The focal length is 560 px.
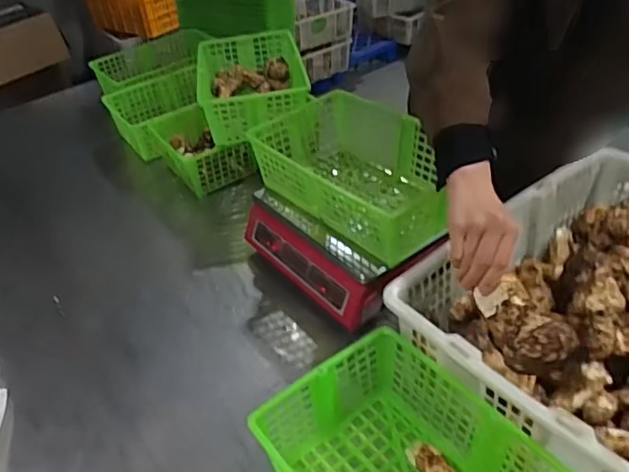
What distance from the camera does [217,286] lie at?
0.93 metres

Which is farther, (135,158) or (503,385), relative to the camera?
(135,158)

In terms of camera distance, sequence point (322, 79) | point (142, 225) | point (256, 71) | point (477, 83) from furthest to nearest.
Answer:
point (322, 79) > point (256, 71) > point (142, 225) > point (477, 83)

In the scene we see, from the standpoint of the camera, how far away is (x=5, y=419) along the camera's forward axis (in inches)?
29.62

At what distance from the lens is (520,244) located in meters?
0.82

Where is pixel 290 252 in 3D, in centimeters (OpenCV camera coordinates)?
(-3.8, 2.6, 89.7)

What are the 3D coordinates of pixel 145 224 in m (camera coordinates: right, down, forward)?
(-0.339, -0.023, 1.099)

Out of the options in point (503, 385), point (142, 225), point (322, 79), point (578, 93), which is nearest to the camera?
point (503, 385)

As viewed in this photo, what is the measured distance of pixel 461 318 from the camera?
0.71 metres

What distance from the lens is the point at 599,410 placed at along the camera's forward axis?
2.065ft

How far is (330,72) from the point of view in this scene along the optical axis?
2854 millimetres

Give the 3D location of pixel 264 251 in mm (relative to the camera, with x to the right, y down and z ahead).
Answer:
(-86, 27, 964)

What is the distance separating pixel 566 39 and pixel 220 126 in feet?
1.98

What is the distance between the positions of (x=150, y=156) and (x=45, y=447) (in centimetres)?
72.9

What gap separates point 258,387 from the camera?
0.77 meters

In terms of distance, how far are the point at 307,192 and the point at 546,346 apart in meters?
0.41

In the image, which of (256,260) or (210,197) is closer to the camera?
(256,260)

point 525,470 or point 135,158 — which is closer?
point 525,470

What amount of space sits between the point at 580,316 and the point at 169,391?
54.2 centimetres

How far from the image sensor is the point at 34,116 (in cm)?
157.4

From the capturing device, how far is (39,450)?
27.69 inches

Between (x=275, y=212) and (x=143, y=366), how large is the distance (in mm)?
321

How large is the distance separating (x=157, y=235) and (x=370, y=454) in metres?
0.61
